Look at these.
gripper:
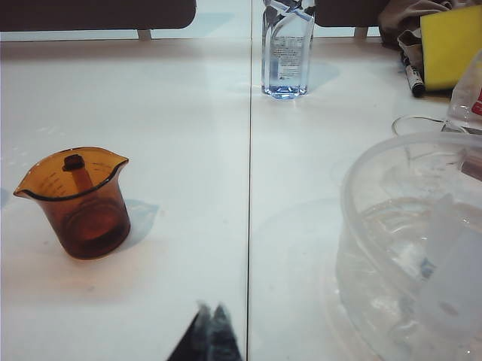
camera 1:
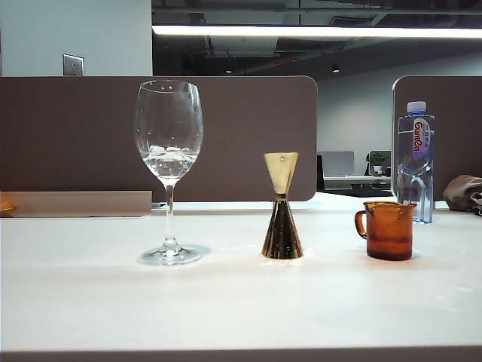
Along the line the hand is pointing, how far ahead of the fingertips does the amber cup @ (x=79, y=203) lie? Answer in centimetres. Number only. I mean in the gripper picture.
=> 11.1
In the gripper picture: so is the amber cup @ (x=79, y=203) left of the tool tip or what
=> Yes.
